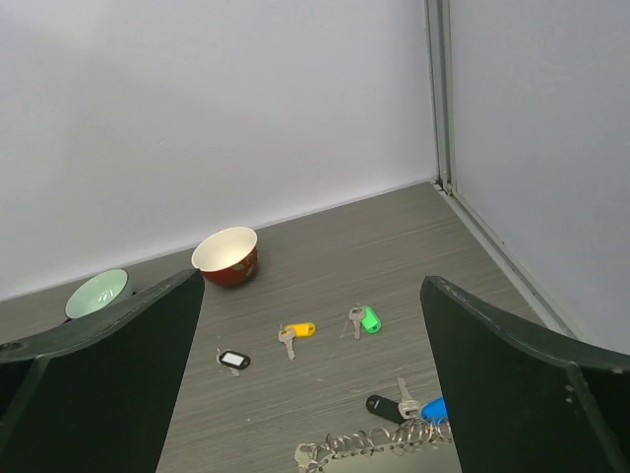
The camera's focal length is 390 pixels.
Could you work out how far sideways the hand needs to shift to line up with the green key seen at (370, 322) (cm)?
right 7.5 centimetres
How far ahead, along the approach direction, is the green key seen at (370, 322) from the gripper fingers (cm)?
approximately 16.1 centimetres
